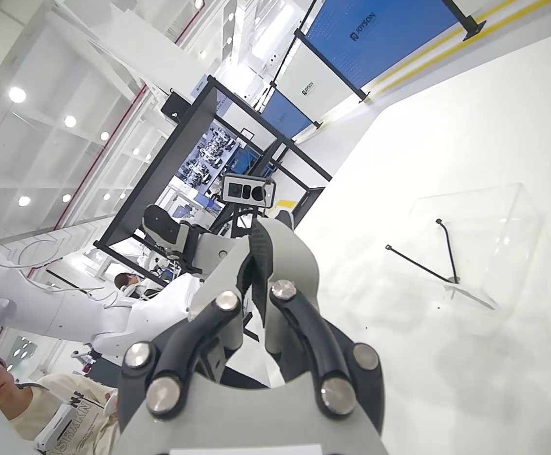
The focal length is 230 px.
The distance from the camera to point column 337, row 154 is 7 ft.
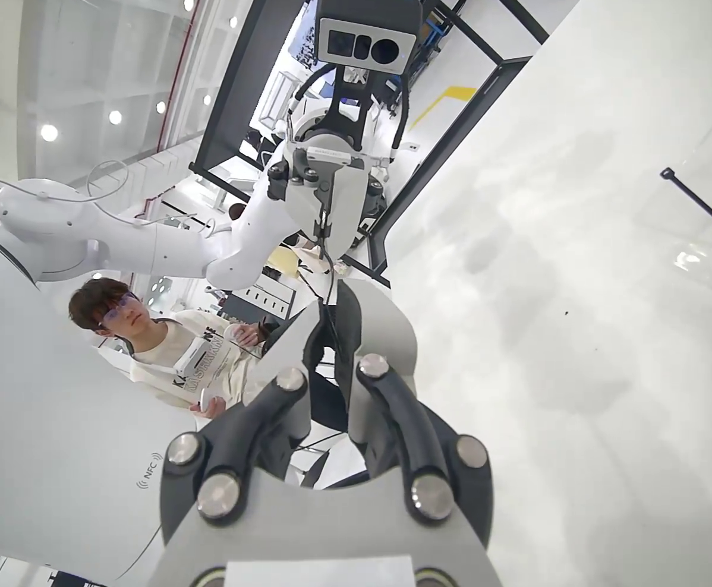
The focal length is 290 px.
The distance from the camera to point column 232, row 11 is 9 ft.
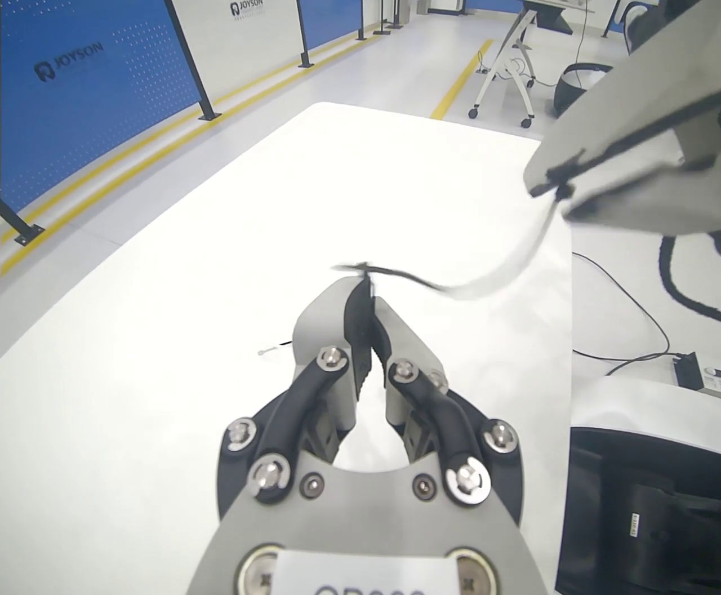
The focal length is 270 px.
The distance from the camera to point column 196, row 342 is 1 ft.
